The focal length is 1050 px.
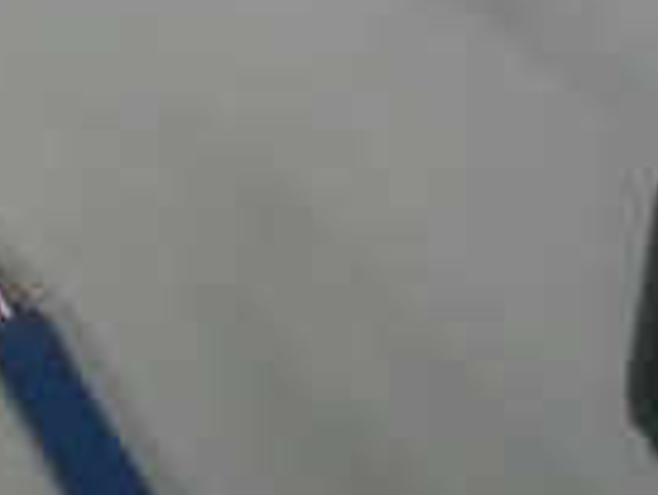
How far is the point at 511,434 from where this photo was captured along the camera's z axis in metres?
0.169

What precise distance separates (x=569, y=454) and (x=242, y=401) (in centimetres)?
5.0

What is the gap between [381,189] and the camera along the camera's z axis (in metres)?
0.182

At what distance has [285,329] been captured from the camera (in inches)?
6.81

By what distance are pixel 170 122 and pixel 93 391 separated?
0.163 feet

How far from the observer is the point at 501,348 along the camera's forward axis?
0.174 meters

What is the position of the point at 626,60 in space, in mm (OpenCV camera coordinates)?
(52, -34, 194)

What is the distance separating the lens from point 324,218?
18.0 centimetres

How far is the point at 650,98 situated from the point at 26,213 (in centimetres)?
11.1

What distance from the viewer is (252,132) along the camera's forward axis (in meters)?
0.184

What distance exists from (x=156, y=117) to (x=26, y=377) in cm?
5.3

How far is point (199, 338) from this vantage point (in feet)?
0.562

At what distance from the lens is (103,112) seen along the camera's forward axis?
0.184 m

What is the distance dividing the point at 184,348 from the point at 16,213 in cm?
3.8

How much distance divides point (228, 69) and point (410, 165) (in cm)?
3.7

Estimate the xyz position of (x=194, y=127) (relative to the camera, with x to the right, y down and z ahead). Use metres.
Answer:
(-0.024, -0.022, 0.184)

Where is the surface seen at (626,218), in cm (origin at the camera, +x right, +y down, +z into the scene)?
(4.9, -0.5, 18.3)

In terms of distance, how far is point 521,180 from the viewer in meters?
0.184
